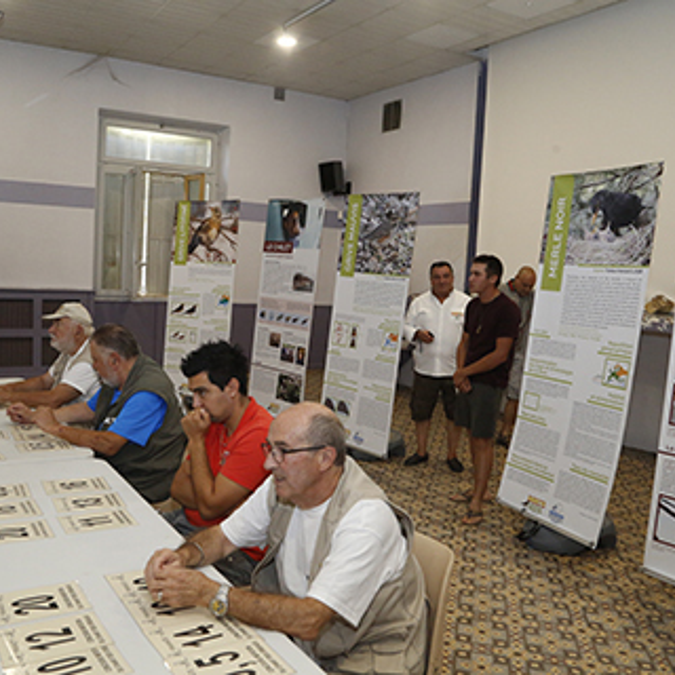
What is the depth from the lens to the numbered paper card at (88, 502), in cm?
210.2
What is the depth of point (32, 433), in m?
2.870
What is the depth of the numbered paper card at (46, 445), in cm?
269.1
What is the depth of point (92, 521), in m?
1.956
